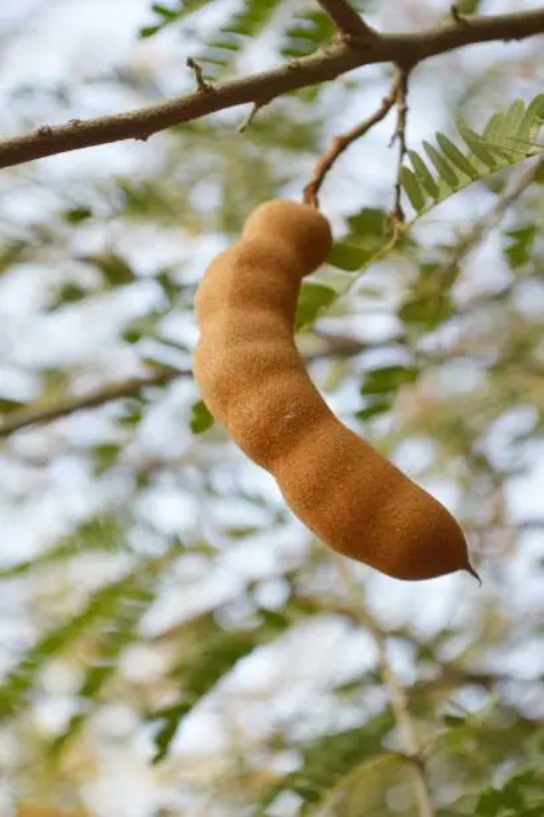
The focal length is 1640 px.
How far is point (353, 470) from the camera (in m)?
0.387
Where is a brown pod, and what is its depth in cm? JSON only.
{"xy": [298, 411], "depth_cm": 39.6}
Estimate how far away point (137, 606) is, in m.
0.619
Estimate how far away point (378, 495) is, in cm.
38.3
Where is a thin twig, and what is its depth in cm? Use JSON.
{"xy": [401, 143], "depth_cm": 45.3}
